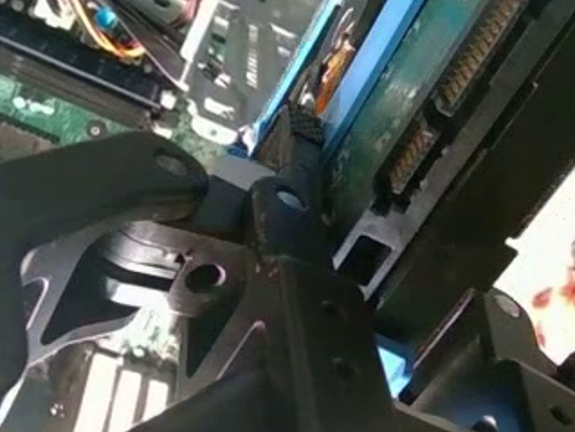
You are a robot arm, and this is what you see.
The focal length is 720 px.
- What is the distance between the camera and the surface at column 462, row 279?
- Roughly 12.4 centimeters
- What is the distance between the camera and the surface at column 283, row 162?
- Roughly 14.5 centimeters
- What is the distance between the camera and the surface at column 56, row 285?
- Roughly 9.4 centimeters
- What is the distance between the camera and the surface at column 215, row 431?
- Roughly 7.4 centimeters
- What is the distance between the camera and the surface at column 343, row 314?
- Roughly 8.9 centimeters
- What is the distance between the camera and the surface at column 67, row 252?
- Roughly 9.2 centimeters
